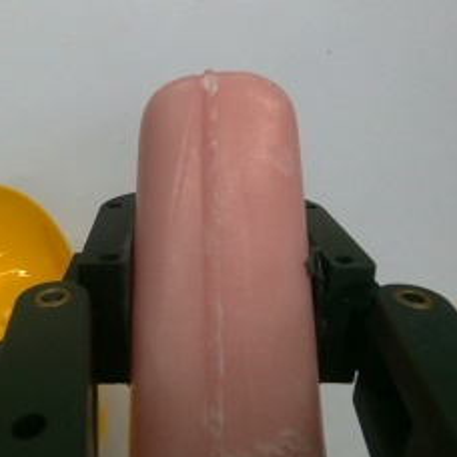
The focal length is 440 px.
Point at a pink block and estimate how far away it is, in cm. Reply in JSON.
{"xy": [225, 417], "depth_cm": 6.8}
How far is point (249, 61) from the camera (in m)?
0.294
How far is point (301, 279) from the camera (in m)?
0.080
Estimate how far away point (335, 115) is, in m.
0.282
